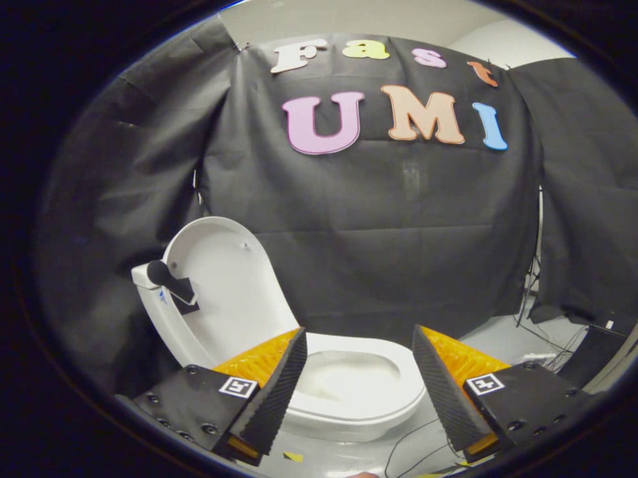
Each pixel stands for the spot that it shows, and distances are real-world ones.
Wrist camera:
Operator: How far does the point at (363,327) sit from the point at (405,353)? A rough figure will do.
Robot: It's about 43 centimetres.
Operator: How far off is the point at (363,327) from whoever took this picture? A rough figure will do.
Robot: Roughly 79 centimetres from the viewpoint.
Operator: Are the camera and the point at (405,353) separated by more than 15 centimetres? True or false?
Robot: True
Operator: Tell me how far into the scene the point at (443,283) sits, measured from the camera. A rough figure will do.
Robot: Depth: 72 centimetres.
